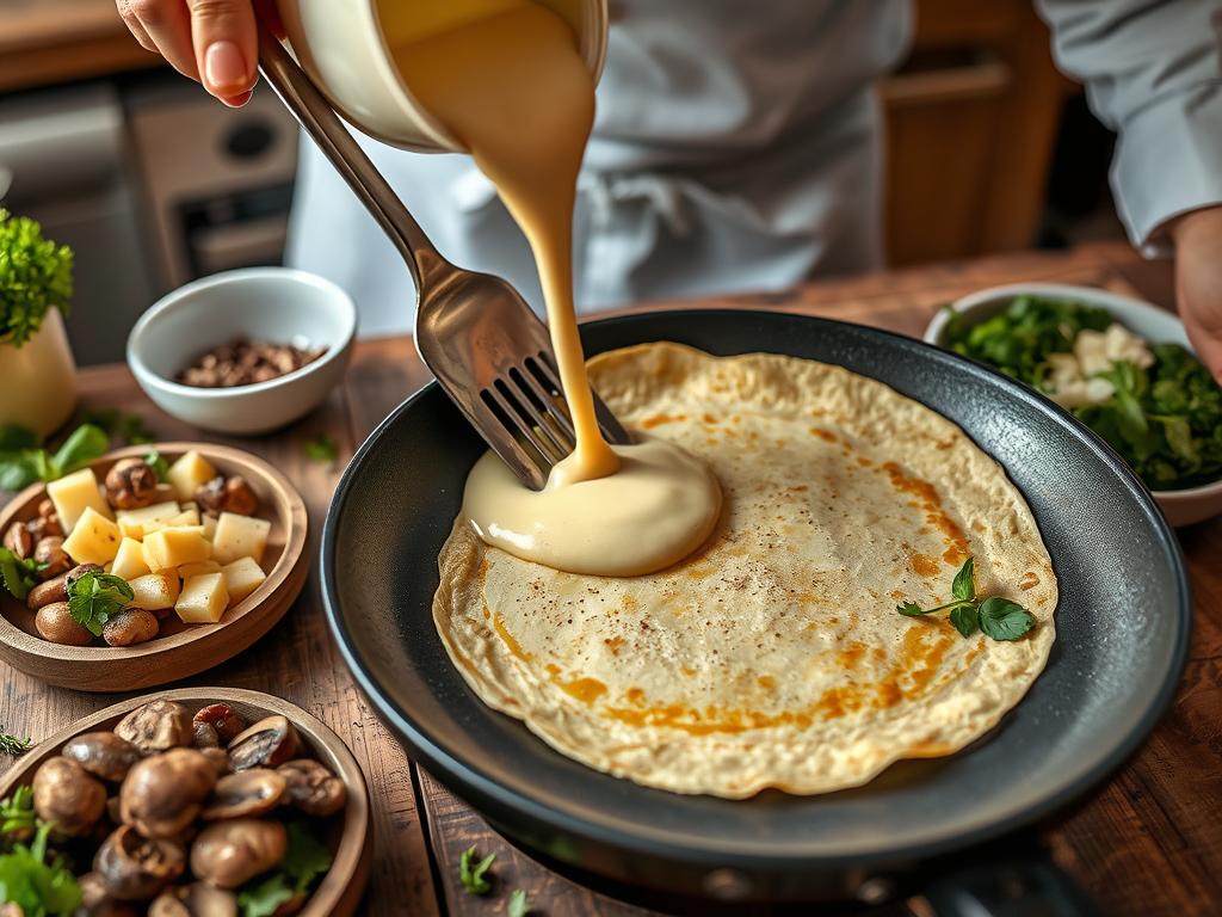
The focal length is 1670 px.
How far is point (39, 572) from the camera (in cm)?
61.7
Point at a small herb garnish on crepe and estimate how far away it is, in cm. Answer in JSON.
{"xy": [976, 609], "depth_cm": 58.3}
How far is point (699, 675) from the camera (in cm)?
56.3
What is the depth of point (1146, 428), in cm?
66.0
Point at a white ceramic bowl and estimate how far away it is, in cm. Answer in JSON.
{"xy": [252, 319], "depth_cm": 75.8}
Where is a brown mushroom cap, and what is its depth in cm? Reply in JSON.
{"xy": [166, 792], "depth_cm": 49.3}
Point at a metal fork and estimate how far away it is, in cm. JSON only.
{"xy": [454, 306], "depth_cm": 64.2}
